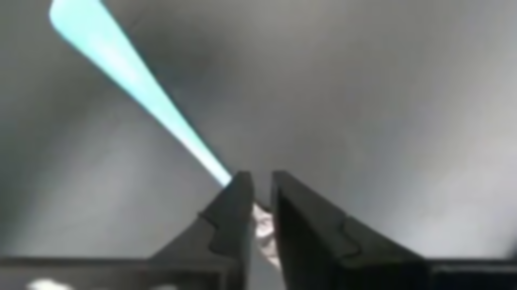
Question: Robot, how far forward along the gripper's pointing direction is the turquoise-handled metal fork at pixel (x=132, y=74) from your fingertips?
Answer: 2.0 inches

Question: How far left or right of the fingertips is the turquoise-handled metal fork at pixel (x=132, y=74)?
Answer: 2.0 inches left

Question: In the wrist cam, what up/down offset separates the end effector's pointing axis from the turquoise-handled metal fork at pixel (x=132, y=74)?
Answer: 0.9 inches up

